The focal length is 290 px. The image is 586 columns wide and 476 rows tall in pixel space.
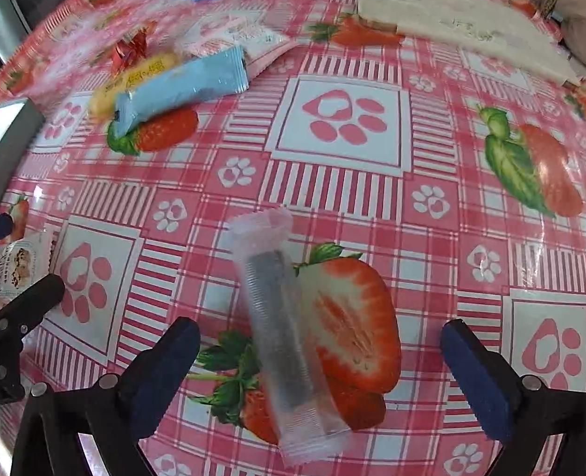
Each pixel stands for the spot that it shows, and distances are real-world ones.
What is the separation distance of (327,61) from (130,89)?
0.142 metres

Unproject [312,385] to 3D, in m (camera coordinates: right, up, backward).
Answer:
(0.006, -0.051, -0.091)

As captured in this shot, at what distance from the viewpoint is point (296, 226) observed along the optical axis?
0.127 meters

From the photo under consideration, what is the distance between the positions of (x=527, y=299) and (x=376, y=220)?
8.7 centimetres

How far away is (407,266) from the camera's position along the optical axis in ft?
0.382

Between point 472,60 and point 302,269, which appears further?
point 472,60

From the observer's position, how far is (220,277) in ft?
0.400

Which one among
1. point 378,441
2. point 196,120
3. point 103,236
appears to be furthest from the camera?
point 196,120

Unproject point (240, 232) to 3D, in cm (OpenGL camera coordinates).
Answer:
(-2.2, 0.2, -12.1)

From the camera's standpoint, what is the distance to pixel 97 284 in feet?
0.412

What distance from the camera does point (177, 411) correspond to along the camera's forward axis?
0.101 m

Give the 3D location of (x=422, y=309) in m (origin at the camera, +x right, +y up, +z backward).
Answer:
(0.054, -0.030, -0.109)

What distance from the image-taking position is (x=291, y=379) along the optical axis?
0.091 m

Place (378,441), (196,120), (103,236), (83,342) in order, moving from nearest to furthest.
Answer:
(378,441) < (83,342) < (103,236) < (196,120)

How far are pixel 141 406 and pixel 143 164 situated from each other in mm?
134

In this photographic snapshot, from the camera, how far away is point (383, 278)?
0.115 m

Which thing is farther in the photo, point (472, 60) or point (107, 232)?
point (472, 60)

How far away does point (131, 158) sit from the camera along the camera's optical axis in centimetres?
15.3

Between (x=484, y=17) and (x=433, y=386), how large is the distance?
352 mm

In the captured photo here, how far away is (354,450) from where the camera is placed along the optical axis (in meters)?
0.090

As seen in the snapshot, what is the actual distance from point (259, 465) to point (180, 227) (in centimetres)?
11.3

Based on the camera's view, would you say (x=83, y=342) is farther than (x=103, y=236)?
No

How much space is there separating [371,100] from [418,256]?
98mm
